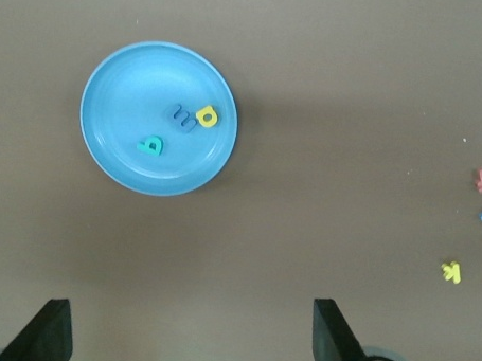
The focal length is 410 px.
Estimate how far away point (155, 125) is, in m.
0.538
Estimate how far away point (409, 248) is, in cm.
59.1
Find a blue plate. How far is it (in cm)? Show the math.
Position in the image: (148, 143)
Endpoints: (102, 62), (214, 173)
Apparent size = sqrt((214 - 102)^2 + (173 - 62)^2) = 158 px
True size: about 19.6 cm
Distance from the camera = focal length * true size / apparent size = 410 * 19.6 / 158 = 50.9 cm
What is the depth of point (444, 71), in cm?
51.4
